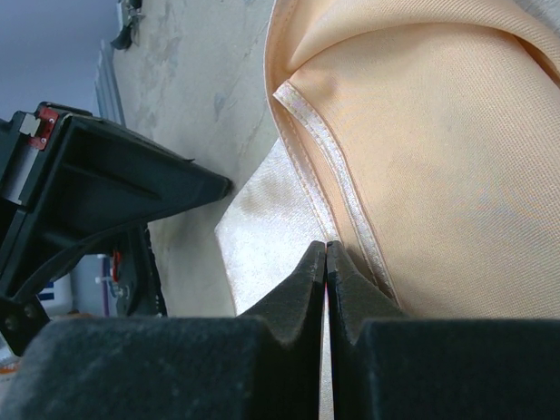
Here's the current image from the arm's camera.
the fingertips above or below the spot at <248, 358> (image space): Above.
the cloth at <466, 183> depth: 10.8cm.
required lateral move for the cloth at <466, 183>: Right.
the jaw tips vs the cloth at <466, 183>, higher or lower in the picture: Lower.
